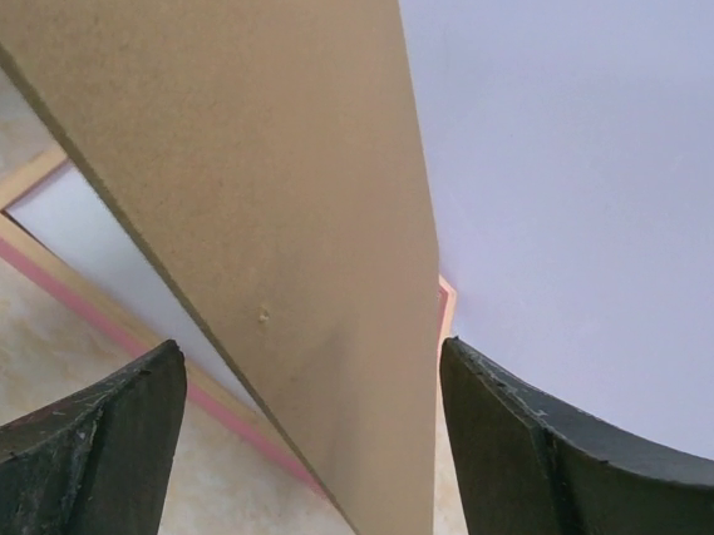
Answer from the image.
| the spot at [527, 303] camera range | 678 millimetres. |
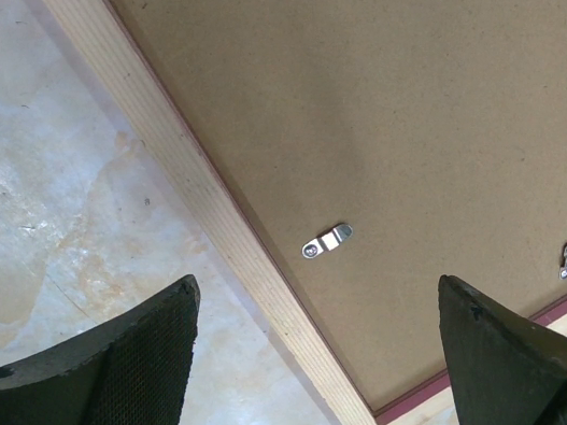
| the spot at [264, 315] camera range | 221 millimetres. |
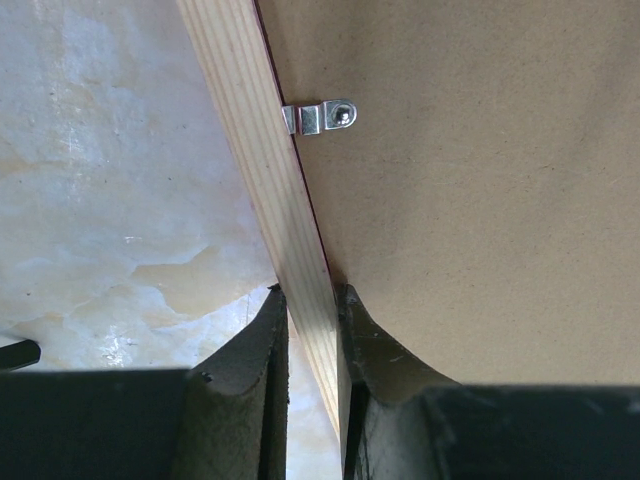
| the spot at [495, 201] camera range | 144 millimetres. |
